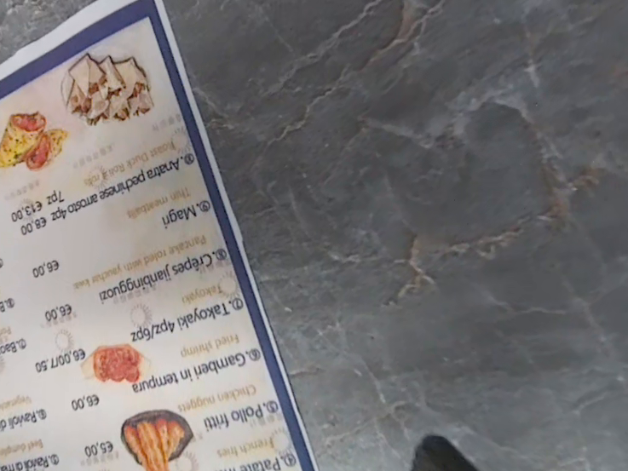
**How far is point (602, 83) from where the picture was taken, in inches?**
5

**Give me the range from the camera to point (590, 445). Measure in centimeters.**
14

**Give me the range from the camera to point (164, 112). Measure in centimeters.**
15

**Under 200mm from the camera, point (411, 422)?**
Yes

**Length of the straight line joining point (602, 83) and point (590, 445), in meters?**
0.07

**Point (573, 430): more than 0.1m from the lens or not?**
Yes

